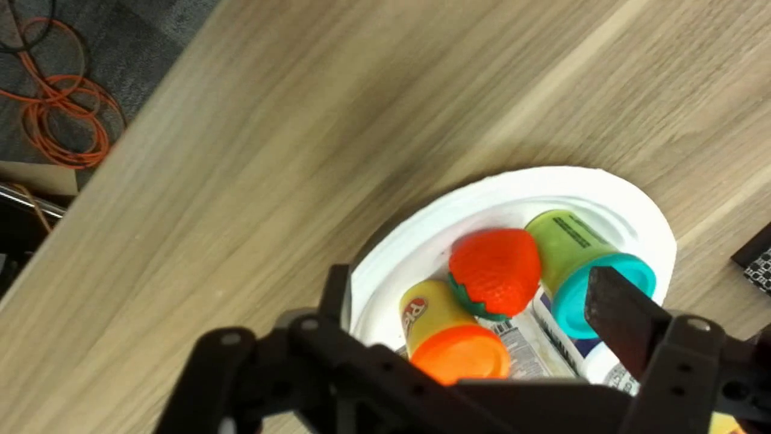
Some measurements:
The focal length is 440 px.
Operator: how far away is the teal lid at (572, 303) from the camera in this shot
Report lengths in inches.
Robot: That's 8.4 inches.
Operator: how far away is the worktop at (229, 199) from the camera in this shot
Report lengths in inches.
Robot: That's 8.0 inches.
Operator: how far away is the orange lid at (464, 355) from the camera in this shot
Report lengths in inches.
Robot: That's 8.4 inches.
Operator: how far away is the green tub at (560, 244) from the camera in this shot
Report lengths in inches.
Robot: That's 8.8 inches.
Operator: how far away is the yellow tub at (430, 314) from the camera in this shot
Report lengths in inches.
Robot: That's 8.9 inches.
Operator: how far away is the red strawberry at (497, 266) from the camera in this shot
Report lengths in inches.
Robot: That's 8.7 inches.
